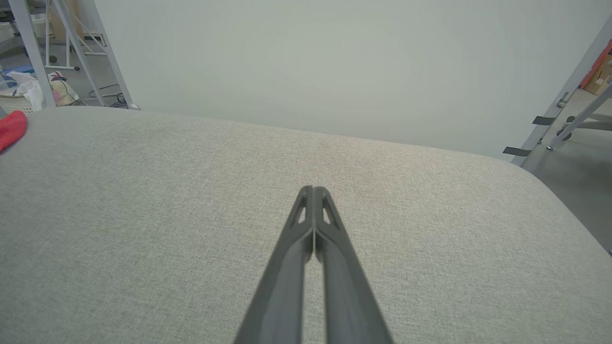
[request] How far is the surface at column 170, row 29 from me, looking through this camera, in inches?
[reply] 23.3 in.
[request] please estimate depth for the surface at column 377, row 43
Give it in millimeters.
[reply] 518 mm.
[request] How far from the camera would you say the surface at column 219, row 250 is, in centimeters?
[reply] 23.4 cm.
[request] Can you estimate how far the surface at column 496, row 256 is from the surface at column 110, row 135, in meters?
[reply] 0.579 m.
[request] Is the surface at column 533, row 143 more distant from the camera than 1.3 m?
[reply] No.
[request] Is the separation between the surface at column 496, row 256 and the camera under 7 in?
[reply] No.
